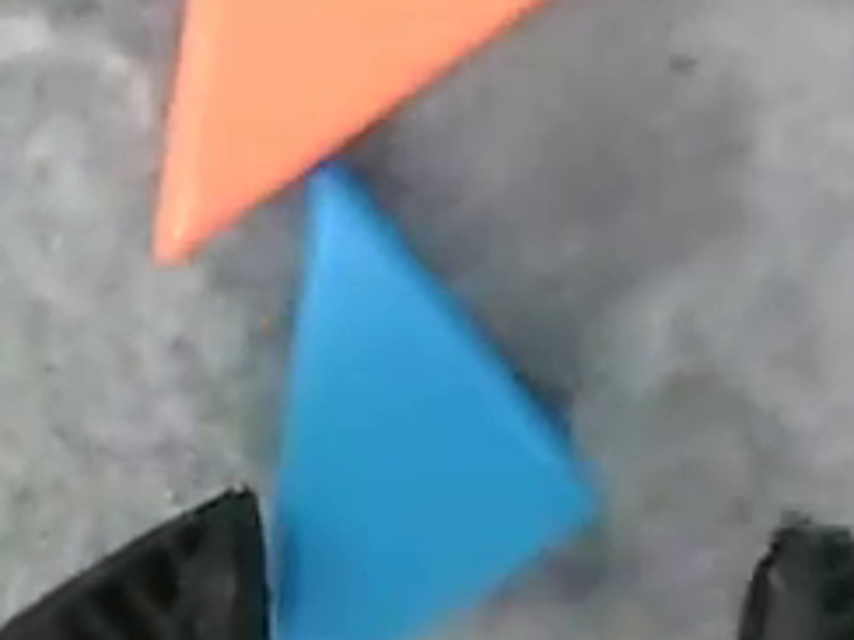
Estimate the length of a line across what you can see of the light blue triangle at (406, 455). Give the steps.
Actual size ~ 2.2 cm
Endpoints: (282, 452), (576, 460)
Size in the image = sqrt((576 - 282)**2 + (460 - 452)**2) = 294 px
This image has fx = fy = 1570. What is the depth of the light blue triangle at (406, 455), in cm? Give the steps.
Depth = focal length * actual size / size in the image = 1570 * 2.2 / 294 = 11.7 cm
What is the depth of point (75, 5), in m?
0.114
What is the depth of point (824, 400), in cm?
12.7
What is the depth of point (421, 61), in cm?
10.8
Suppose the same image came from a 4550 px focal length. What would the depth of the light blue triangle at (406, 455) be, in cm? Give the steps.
Depth = focal length * actual size / size in the image = 4550 * 2.2 / 294 = 34.0 cm
